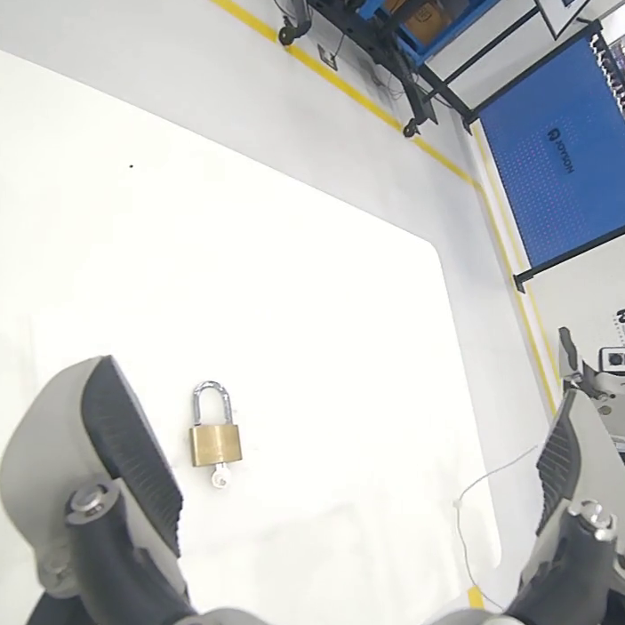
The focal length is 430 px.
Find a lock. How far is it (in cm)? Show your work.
Location: (214, 441)
Edge pixels: (207, 380), (221, 487)
Apparent span = √((221 − 207)² + (487 − 380)²) = 108 px
Real span ≈ 9.9 cm
Depth = focal length × real span ÷ apparent span = 430 × 9.9 ÷ 108 = 39.4 cm
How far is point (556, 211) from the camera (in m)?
2.868
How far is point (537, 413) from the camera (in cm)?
293.0
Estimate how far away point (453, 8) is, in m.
2.788
